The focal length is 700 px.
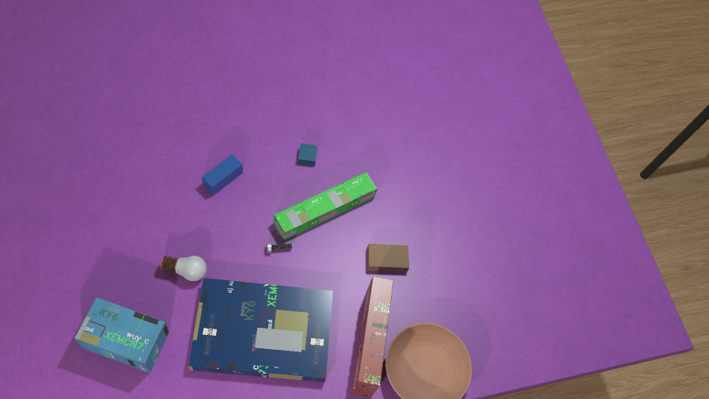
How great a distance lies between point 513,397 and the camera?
6.239ft

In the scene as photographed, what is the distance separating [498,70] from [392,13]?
0.267 metres

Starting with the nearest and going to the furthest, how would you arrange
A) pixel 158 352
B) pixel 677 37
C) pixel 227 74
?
pixel 158 352
pixel 227 74
pixel 677 37

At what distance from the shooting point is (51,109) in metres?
1.348

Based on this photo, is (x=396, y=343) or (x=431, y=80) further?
(x=431, y=80)

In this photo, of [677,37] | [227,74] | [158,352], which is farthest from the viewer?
[677,37]

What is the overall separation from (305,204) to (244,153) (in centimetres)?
17.6

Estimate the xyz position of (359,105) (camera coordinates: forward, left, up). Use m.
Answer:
(1.442, -0.011, 0.193)

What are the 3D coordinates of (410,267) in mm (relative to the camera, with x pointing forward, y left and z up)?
(1293, -103, -125)

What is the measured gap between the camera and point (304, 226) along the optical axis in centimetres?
127.6

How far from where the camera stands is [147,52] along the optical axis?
1435 millimetres

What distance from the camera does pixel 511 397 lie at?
1.901 metres

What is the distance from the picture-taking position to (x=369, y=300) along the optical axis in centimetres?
116.5

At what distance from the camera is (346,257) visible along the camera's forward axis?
1.285 meters

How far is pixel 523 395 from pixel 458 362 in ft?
2.616

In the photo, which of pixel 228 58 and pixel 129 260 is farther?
pixel 228 58

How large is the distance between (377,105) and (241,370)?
1.986 ft

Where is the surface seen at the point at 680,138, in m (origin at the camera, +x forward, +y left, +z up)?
(2.069, -0.962, 0.181)

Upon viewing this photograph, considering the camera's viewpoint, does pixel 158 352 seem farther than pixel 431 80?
No

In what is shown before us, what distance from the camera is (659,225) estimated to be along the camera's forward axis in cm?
220.8

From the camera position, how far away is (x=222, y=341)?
45.79 inches

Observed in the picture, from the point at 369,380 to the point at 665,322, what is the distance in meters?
0.596

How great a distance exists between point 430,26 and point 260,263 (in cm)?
67.5
